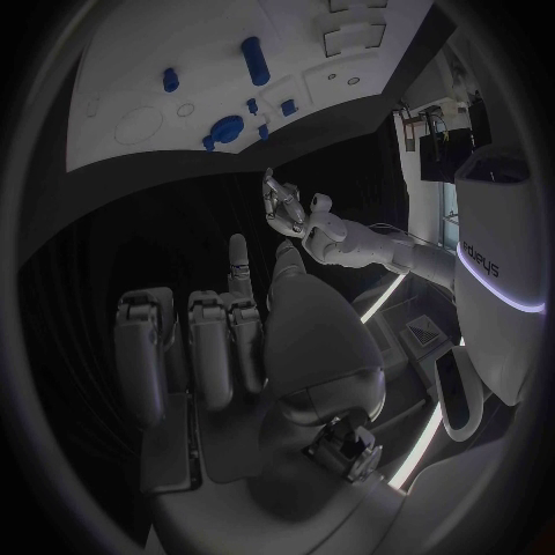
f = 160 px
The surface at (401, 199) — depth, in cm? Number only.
113.7
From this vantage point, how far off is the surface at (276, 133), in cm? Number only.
34.9
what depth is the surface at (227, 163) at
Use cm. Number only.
43.0
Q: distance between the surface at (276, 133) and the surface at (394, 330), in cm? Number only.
279.5
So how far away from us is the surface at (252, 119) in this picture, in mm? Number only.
240
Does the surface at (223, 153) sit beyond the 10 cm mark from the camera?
yes
